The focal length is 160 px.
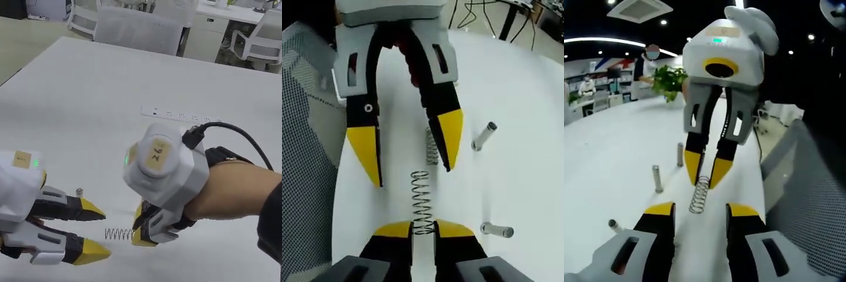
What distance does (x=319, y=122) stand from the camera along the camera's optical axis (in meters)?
0.213

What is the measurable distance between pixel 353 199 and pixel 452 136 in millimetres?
152

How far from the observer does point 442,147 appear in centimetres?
12.1

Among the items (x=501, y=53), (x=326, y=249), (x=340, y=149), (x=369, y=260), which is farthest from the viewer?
(x=501, y=53)

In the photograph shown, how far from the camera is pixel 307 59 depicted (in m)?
0.176

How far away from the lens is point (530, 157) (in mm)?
213

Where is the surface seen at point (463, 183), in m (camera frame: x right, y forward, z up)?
(0.052, 0.195, -0.054)

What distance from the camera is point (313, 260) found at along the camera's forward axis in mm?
136

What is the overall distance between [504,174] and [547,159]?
104mm

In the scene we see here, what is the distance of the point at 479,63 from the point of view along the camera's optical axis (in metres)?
0.305

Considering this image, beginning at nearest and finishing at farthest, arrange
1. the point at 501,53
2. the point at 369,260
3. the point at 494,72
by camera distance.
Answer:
the point at 369,260
the point at 494,72
the point at 501,53

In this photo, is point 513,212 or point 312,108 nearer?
point 513,212

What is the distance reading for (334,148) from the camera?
0.783 ft

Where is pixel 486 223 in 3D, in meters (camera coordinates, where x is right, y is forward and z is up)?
(0.082, 0.170, -0.103)

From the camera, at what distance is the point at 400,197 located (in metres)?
0.186

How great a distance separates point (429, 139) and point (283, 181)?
208mm

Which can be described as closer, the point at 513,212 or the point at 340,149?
the point at 513,212

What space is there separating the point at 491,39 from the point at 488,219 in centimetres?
47.1

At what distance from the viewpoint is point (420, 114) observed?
23.9 cm

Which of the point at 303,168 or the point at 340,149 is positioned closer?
the point at 303,168

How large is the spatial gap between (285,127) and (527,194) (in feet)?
1.154

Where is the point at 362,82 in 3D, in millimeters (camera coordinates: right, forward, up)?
(-42, 100, 41)

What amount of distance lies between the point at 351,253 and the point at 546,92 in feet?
1.645
